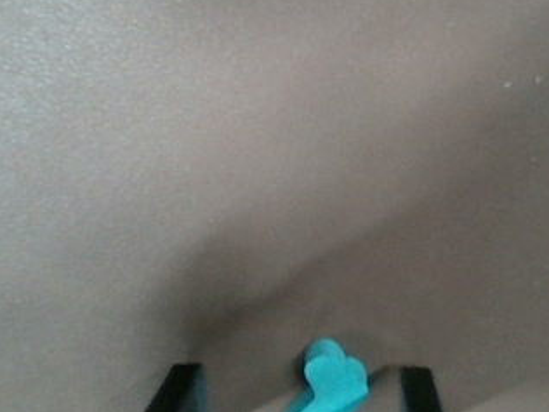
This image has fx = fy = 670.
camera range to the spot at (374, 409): 16.3 cm
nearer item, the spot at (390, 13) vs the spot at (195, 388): the spot at (390, 13)
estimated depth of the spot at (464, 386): 15.9 cm
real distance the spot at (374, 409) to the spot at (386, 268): 3.7 cm
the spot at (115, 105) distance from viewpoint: 14.2 cm
